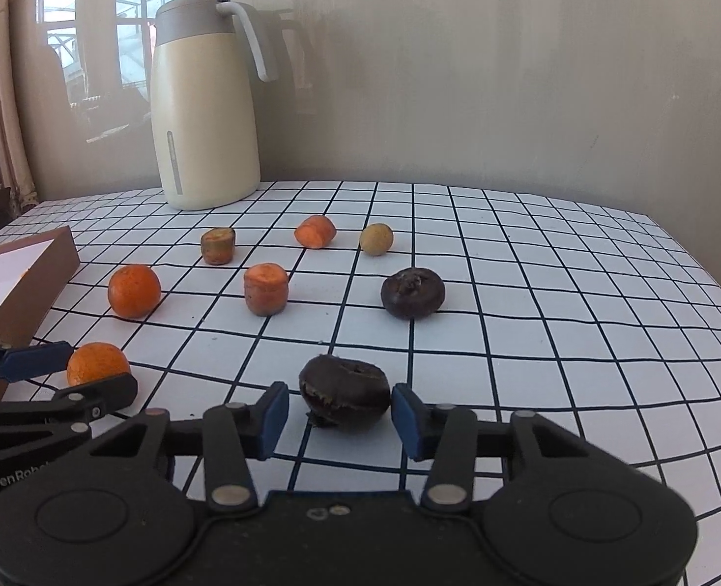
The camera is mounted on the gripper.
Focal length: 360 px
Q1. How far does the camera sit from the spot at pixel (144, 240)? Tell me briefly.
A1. The distance from the camera to the spot at pixel (144, 240) is 13.9 in.

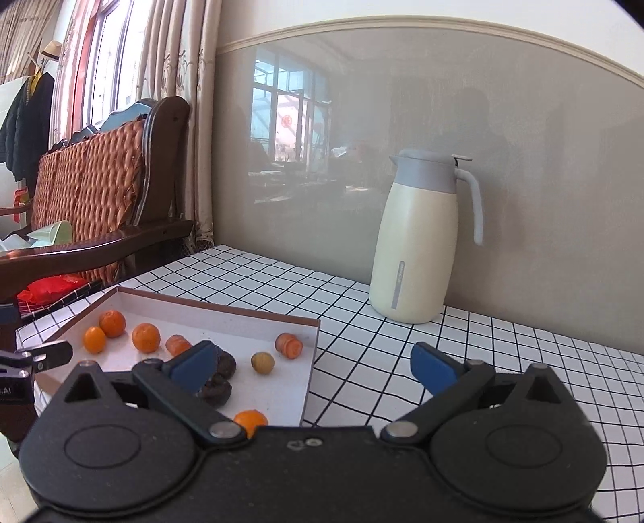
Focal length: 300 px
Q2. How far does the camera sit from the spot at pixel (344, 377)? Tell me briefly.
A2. The distance from the camera to the spot at pixel (344, 377) is 13.8 in.

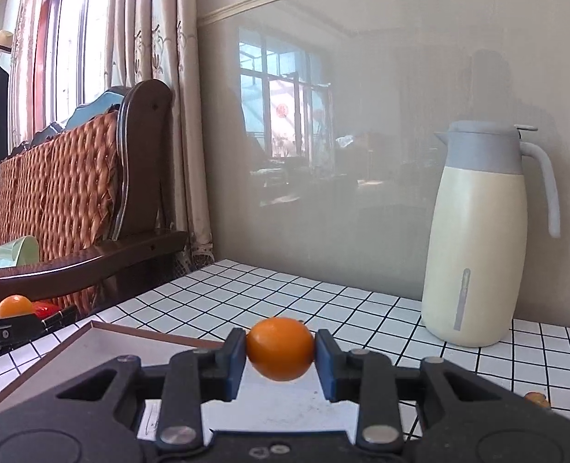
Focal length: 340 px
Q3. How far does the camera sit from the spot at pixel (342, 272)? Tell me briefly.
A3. The distance from the camera to the spot at pixel (342, 272) is 24.2 in.

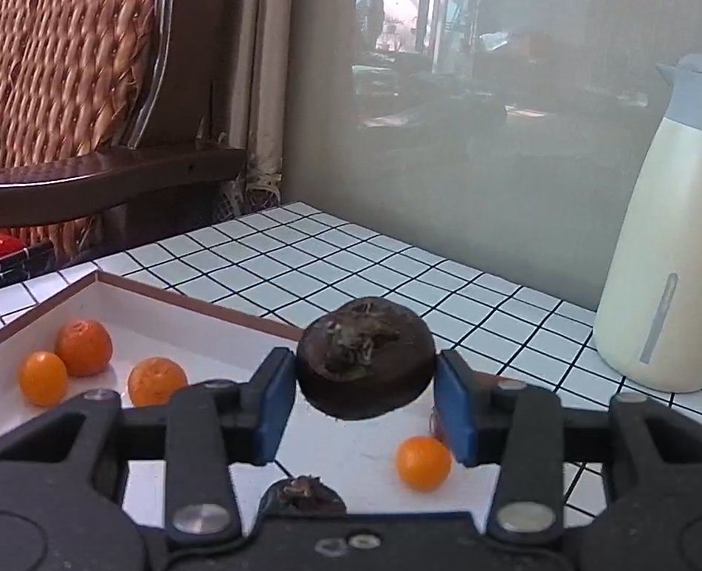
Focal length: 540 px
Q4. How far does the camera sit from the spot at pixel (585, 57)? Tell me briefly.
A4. The distance from the camera to the spot at pixel (585, 57) is 19.5 in.

